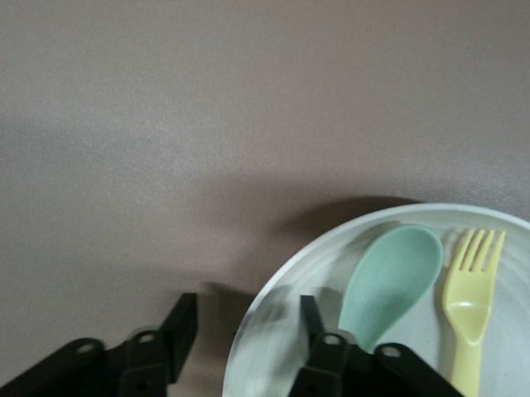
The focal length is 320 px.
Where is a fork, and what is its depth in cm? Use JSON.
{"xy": [469, 281], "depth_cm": 17.3}
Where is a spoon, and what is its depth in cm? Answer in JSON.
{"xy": [400, 265], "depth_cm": 16.6}
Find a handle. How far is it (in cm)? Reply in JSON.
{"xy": [468, 355], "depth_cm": 17.5}
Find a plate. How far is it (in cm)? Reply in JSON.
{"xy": [267, 351], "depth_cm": 17.1}
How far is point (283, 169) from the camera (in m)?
0.173
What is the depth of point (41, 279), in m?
0.175
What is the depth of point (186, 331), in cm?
14.2
